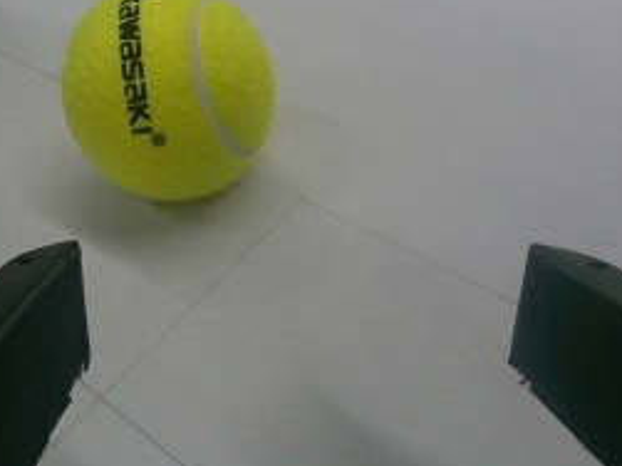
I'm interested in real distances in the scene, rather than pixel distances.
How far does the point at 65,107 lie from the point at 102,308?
6.0cm

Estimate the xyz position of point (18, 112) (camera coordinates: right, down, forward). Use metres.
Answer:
(-0.123, -0.051, 0.215)

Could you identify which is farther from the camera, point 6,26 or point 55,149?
point 6,26

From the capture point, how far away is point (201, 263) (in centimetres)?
16.6

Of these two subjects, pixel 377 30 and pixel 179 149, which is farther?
pixel 377 30

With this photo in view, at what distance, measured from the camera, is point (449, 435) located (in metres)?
0.135

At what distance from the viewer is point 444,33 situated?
27.3 cm

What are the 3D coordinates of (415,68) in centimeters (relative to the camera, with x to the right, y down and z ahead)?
(4.6, -7.4, 24.9)

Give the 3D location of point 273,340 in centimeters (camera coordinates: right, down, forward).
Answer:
(-1.1, 3.0, 15.0)

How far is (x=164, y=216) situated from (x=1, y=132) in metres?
0.087

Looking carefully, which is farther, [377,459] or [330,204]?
[330,204]

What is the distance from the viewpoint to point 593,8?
0.297m

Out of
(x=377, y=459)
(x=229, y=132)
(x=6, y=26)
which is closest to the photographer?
(x=377, y=459)

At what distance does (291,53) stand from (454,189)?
0.108 metres

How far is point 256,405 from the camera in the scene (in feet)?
0.448

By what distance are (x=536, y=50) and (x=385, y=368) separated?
0.189 metres

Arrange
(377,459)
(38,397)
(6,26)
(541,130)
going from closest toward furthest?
1. (38,397)
2. (377,459)
3. (541,130)
4. (6,26)

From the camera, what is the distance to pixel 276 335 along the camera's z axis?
15.1cm

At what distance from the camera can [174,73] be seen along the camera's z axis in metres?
0.140

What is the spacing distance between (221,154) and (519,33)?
7.44 inches

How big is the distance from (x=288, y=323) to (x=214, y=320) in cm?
2.1

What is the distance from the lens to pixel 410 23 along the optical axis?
0.912 feet

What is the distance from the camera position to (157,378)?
0.139 metres
